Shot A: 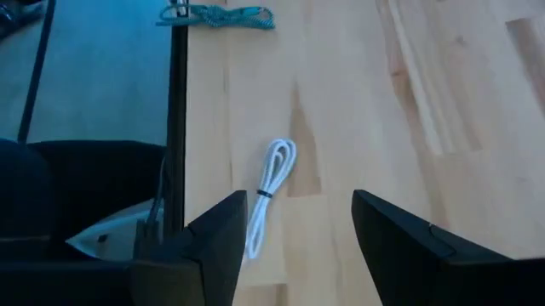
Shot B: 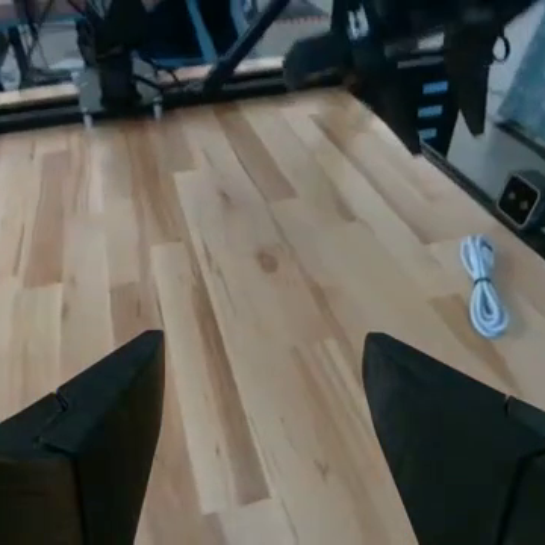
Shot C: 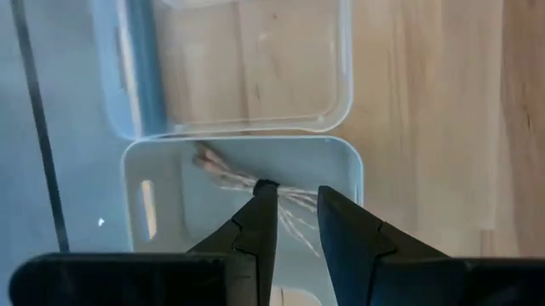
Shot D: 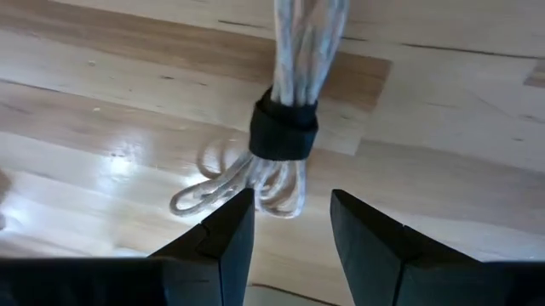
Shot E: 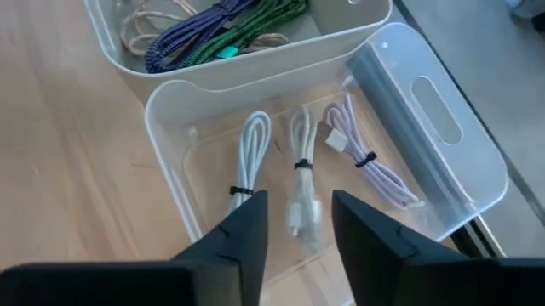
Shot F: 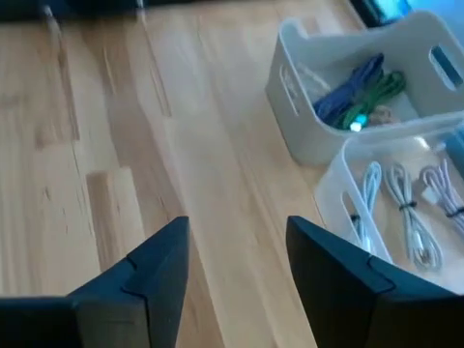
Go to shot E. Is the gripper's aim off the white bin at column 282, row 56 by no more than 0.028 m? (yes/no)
no

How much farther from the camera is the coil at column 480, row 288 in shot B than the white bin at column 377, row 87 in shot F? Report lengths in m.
0.064 m

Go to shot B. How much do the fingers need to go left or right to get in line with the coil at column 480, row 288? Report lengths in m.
0.209 m right

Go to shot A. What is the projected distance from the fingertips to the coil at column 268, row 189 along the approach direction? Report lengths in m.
0.120 m

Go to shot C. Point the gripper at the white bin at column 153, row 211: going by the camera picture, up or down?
down

